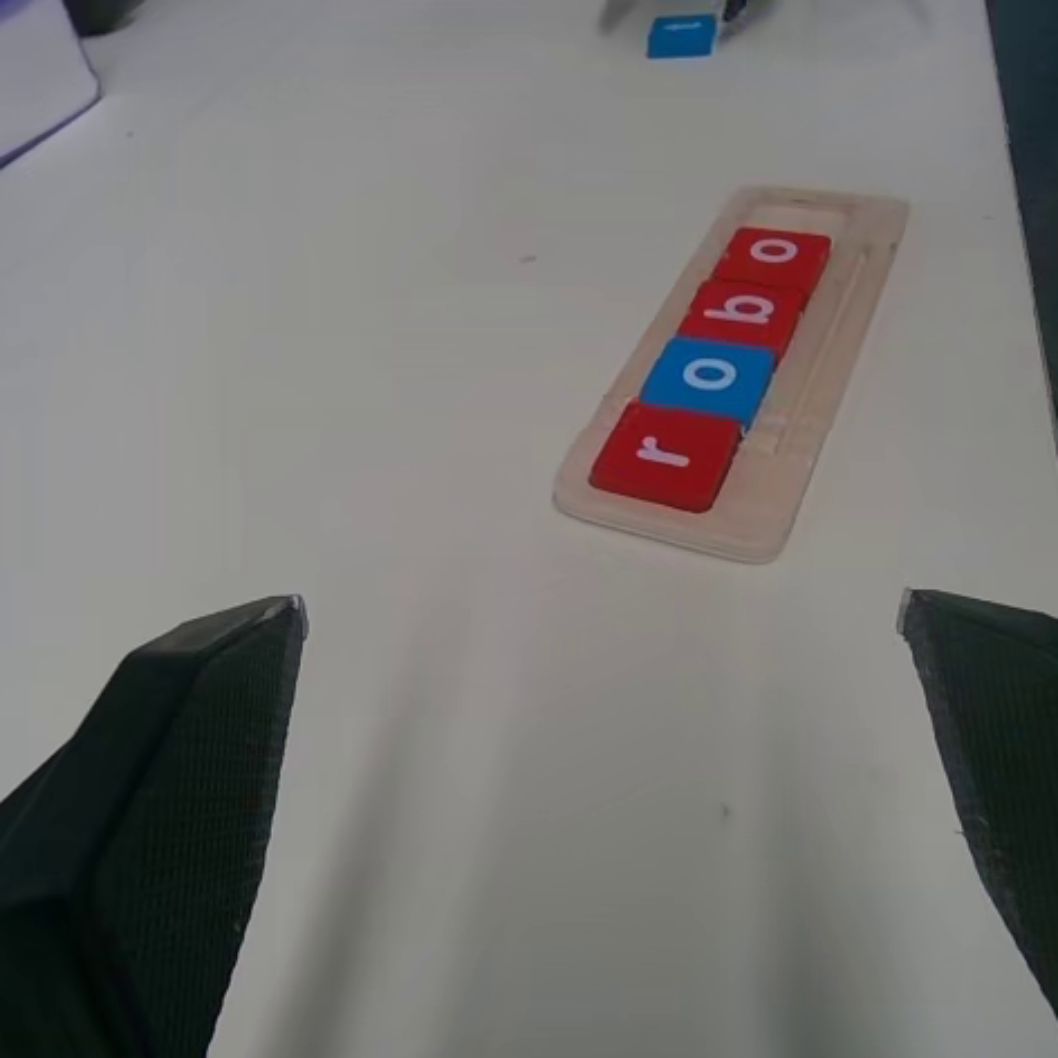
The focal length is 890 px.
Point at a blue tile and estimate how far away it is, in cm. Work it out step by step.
Position in the image: (698, 375)
Edges: (658, 363), (765, 390)
Size in pixels = sqrt((765 - 658)^2 + (390 - 363)^2) = 110 px
True size ≈ 2.9 cm
Distance = focal length * true size / size in pixels = 890 * 2.9 / 110 = 23.5 cm
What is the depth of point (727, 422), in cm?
21.5
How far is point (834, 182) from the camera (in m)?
0.298
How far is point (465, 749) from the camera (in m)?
0.173
